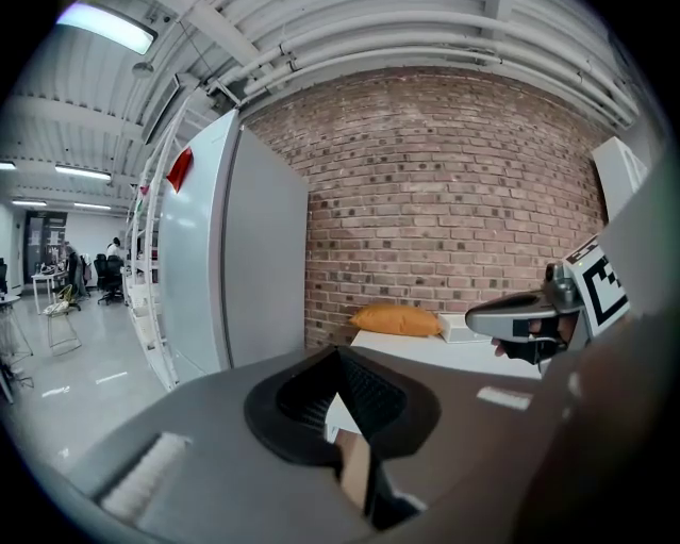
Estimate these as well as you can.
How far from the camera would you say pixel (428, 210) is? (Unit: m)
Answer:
Estimated at 0.716 meters.
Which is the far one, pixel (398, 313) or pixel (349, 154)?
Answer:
My answer is pixel (349, 154).
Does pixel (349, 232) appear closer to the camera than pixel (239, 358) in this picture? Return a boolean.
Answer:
false
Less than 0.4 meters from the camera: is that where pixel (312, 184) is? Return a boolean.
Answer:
false
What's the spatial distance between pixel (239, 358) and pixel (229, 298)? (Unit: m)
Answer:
Around 0.211 meters.
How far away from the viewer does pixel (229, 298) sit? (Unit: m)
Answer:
That's 0.414 meters.
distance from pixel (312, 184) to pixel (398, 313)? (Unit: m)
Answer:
Roughly 0.863 meters.
